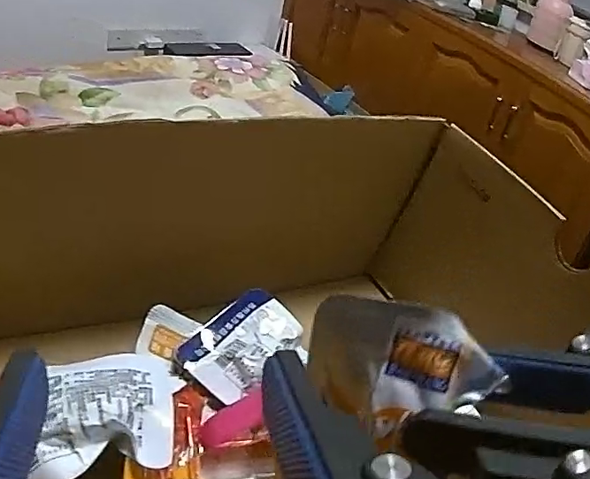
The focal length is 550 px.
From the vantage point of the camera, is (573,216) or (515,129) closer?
(573,216)

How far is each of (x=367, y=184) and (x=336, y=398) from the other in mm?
197

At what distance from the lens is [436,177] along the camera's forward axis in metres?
0.344

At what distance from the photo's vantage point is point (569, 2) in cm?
146.1

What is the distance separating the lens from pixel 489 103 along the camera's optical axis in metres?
1.500

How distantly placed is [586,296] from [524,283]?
4.1cm

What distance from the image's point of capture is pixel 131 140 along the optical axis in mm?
234

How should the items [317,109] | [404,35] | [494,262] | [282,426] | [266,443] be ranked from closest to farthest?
[282,426], [266,443], [494,262], [317,109], [404,35]

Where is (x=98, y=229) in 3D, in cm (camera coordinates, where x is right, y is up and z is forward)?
(-9.5, 0.5, 25.1)

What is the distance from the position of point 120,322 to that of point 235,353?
73 mm

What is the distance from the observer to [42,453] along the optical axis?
200 mm

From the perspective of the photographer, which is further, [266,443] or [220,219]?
[220,219]

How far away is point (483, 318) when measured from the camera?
1.043ft

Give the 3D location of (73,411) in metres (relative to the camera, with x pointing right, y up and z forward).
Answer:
(-0.091, -0.075, 0.210)

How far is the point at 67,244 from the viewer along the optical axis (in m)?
0.247

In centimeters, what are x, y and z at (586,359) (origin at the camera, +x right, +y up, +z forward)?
(9.0, -3.5, 14.4)

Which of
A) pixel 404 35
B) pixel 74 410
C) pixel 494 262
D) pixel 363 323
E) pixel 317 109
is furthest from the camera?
pixel 404 35

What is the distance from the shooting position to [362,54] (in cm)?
191.5

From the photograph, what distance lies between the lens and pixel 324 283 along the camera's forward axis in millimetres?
372

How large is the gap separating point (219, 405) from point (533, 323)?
18.1 cm

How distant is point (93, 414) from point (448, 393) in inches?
5.77

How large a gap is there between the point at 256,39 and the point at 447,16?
97.2 centimetres

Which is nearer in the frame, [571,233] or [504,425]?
[504,425]
